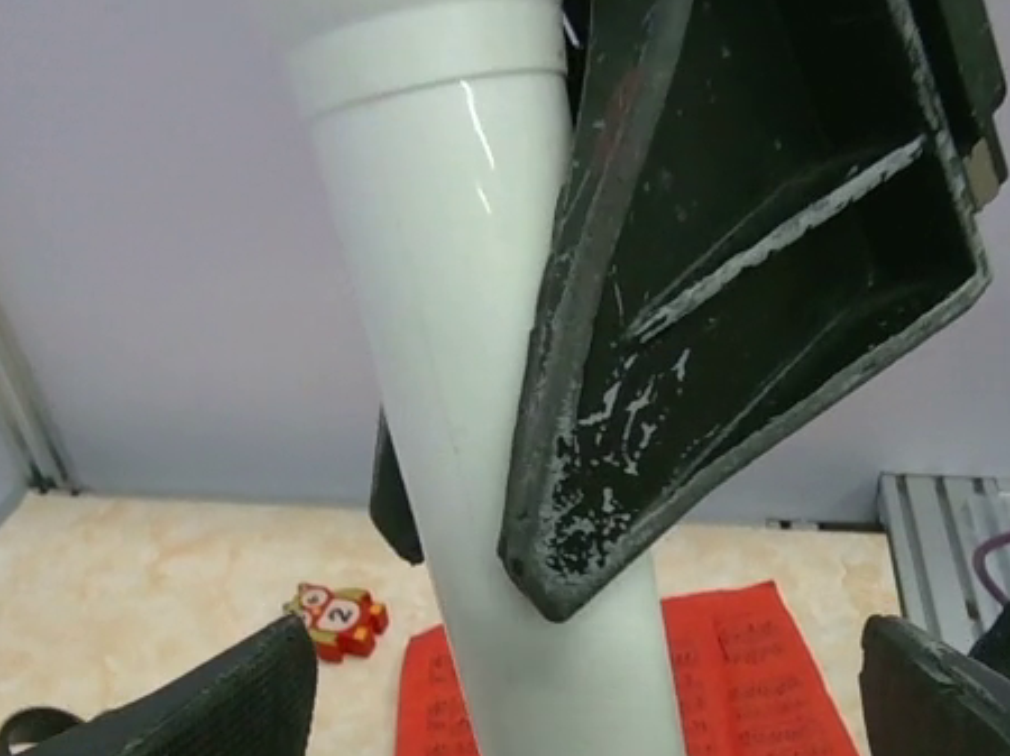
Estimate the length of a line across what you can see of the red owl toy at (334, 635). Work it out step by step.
True span ~ 5.3 cm
Endpoints: (332, 663), (339, 589)
Span in pixels = sqrt((339 - 332)**2 + (663 - 589)**2) = 74 px
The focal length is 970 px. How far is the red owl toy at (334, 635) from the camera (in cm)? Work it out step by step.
Distance = focal length * true span / span in pixels = 970 * 5.3 / 74 = 69.5 cm
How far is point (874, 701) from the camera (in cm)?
14.1
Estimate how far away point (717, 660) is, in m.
0.64
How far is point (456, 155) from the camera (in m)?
0.12
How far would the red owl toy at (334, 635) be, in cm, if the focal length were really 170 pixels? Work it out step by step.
Distance = focal length * true span / span in pixels = 170 * 5.3 / 74 = 12.2 cm
